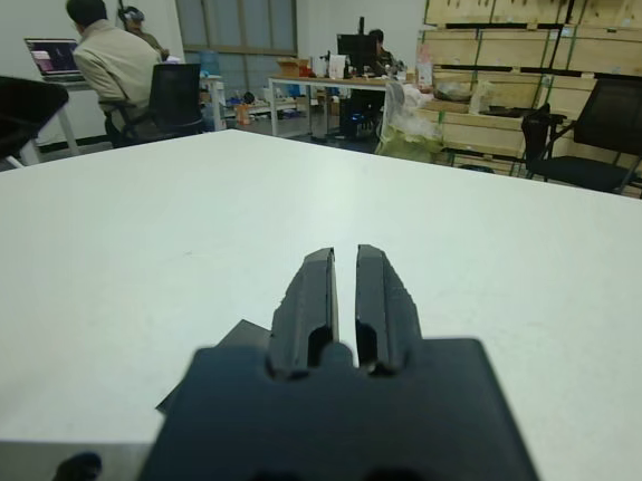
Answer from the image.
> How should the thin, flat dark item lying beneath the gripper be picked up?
Grasp it gently by an edge
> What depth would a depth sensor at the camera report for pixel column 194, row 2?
13.2 feet
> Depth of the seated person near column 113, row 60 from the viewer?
6.0 feet
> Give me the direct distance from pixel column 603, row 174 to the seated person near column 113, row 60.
8.5 feet
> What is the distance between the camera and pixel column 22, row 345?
0.7 feet
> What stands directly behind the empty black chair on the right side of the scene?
Stacked wooden crates
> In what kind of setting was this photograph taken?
An indoor office or workshop
